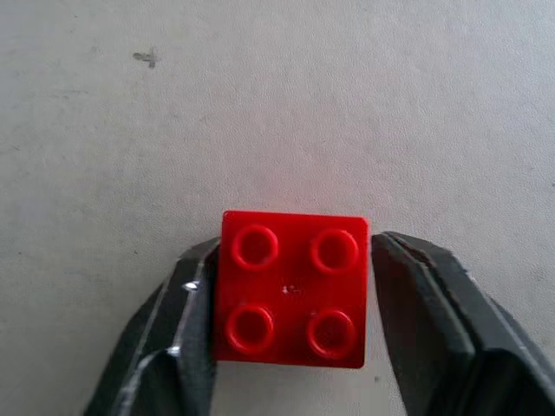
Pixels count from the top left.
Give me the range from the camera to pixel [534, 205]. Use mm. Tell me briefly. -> I'd estimate 110 millimeters.
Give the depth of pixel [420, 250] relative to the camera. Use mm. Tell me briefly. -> I'd say 79 millimeters.
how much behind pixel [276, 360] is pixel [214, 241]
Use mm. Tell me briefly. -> Depth difference is 22 millimeters.
